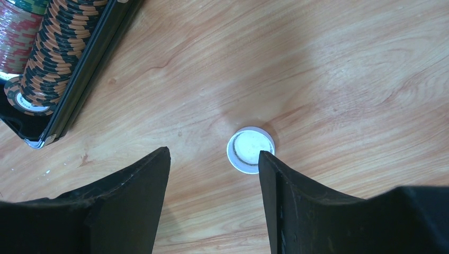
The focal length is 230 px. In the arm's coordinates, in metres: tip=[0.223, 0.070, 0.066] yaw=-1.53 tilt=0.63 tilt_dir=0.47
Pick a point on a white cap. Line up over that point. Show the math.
White cap: at (251, 140)
Where the gripper would land: (234, 128)
Offset right in the picture ≈ 0.016 m
Offset up in the picture ≈ -0.010 m
Picture right, in the arm's axes = (cos(yaw), sin(yaw)) = (cos(-1.53), sin(-1.53)) = (0.041, -0.999)
Picture up, in the arm's axes = (-sin(yaw), cos(yaw)) = (0.999, 0.041)
Move = offset right × picture right + offset up × picture up = 0.016 × (0.041, -0.999) + (-0.010) × (0.999, 0.041) = (-0.009, -0.016) m
Goal = tip + move = (0.223, 0.070) + (-0.009, -0.016) = (0.214, 0.054) m
Distance to move = √((-0.009)² + (-0.016)²) = 0.018 m
Already lined up (within 0.02 m)? 0.018 < 0.02, so yes
